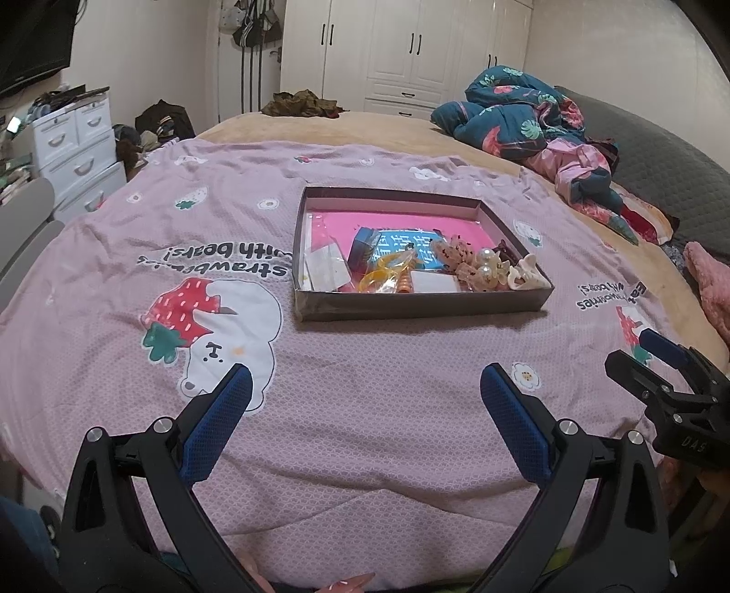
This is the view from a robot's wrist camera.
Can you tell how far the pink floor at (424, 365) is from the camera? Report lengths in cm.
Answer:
Roughly 23.3 cm
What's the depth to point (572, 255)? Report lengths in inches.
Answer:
Roughly 15.7 in
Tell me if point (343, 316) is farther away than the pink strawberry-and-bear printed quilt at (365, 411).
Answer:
Yep
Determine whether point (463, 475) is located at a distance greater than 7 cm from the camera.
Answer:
Yep
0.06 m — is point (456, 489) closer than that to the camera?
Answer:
Nope
